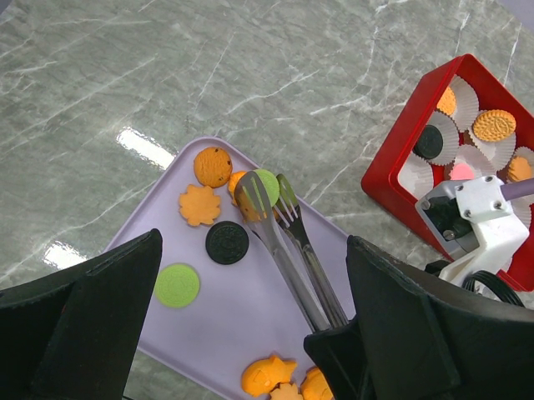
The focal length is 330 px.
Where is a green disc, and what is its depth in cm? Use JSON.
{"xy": [176, 286], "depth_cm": 33.0}
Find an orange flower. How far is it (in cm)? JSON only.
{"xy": [198, 206], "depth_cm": 33.6}
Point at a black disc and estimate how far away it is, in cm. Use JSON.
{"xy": [227, 242], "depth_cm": 34.2}
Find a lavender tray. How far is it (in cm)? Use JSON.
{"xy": [251, 326], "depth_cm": 35.8}
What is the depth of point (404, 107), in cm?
43.3
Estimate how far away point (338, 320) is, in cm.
29.1
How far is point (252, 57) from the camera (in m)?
0.375
